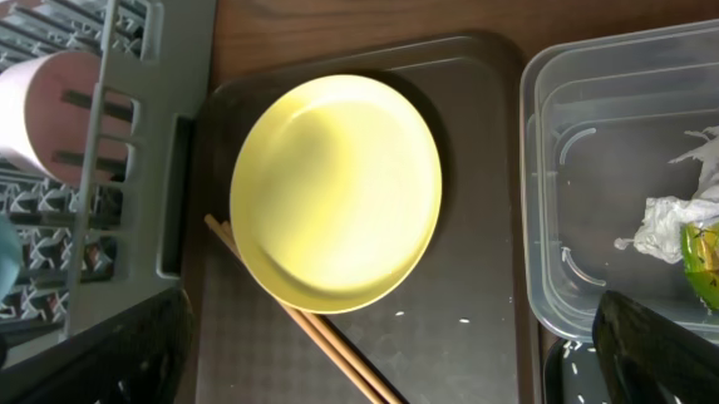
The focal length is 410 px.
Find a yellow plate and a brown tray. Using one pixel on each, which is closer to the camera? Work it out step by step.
Yellow plate: pixel (336, 188), depth ≈ 33.2 cm
Brown tray: pixel (446, 359), depth ≈ 28.0 cm
Depths: 28.0 < 33.2
Closer to the camera: brown tray
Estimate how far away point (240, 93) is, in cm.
38.6
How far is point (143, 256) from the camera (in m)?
0.34
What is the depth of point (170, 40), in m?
0.37
